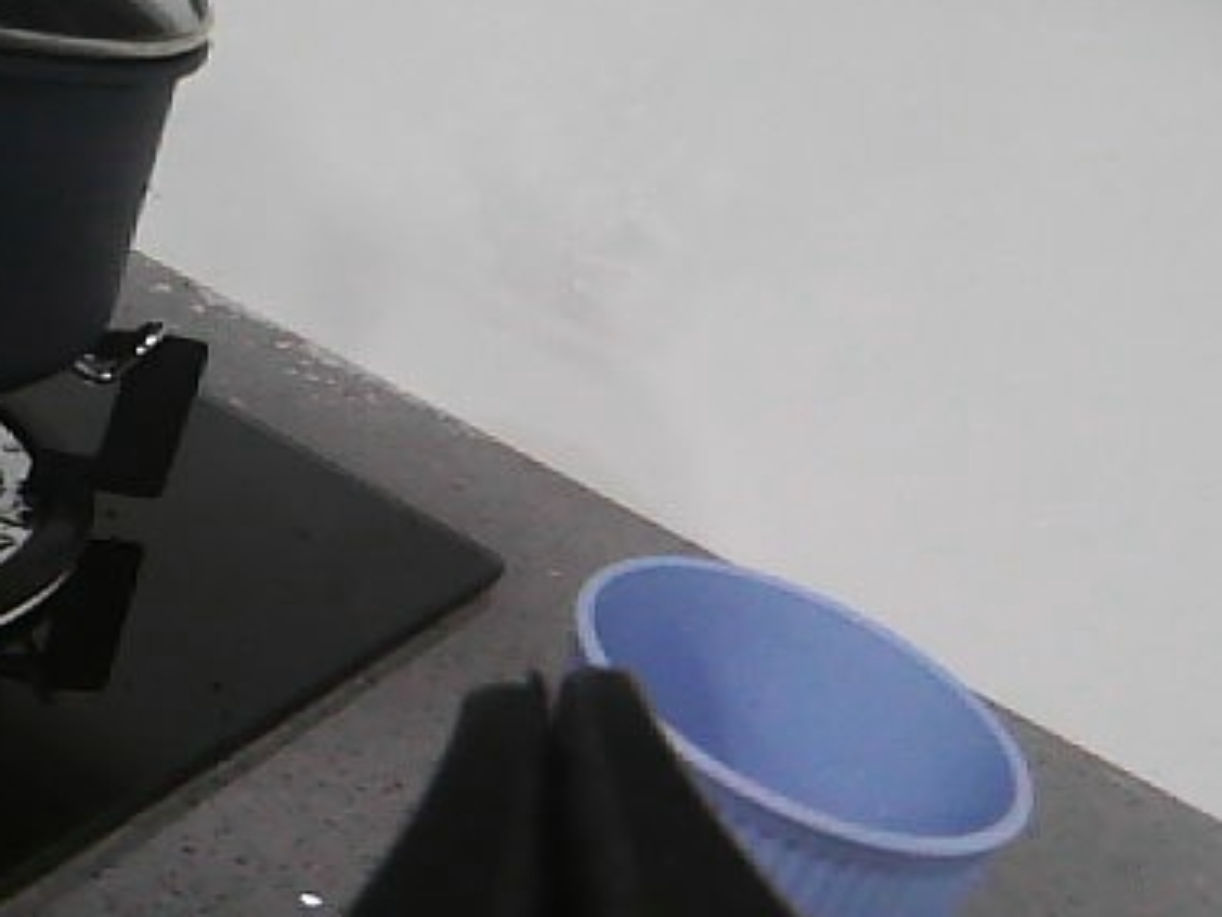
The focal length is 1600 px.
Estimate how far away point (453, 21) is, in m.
0.59
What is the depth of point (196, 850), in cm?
34.8
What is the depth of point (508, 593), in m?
0.50
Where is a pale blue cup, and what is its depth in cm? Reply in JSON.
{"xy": [859, 772], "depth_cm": 32.1}
